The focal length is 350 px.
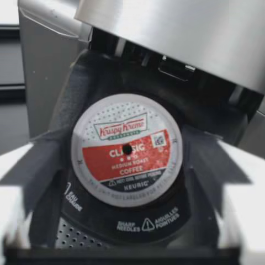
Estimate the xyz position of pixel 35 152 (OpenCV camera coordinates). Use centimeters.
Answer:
(-2.5, 0.5, 9.1)

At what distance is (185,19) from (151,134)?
4.6 centimetres

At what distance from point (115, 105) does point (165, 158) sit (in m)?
0.025

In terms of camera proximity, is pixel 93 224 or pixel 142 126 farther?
pixel 93 224

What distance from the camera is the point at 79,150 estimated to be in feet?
0.398

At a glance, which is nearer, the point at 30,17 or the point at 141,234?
the point at 141,234

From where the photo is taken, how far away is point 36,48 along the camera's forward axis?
250 millimetres

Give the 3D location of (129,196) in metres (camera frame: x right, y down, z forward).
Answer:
(-0.001, 0.022, 0.121)

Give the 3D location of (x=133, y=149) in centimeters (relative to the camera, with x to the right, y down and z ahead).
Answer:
(0.0, 0.6, 12.0)

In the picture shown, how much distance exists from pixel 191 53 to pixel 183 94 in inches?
1.11

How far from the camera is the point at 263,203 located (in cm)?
6.5

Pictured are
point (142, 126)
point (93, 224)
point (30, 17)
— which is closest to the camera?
point (142, 126)

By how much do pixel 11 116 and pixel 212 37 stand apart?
0.454 m

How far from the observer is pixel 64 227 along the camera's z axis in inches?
15.93

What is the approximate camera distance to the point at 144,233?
0.495 feet

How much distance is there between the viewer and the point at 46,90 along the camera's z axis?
27.5 cm

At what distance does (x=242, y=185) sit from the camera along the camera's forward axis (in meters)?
0.071

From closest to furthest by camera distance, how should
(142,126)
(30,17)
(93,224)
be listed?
(142,126) → (93,224) → (30,17)

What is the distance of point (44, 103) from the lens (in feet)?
0.940

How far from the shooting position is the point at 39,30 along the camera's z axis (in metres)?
0.238

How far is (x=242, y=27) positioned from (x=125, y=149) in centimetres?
6.4

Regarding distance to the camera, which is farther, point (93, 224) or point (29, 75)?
point (29, 75)

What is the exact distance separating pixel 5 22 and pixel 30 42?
1.512 ft
